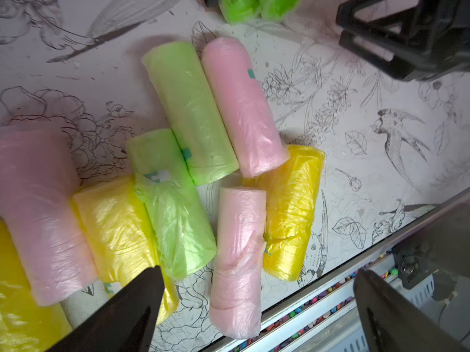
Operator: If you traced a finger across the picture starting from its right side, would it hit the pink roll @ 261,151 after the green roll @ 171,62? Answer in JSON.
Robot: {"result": "no"}
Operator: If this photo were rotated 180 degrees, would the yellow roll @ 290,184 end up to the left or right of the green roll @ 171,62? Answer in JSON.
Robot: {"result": "left"}
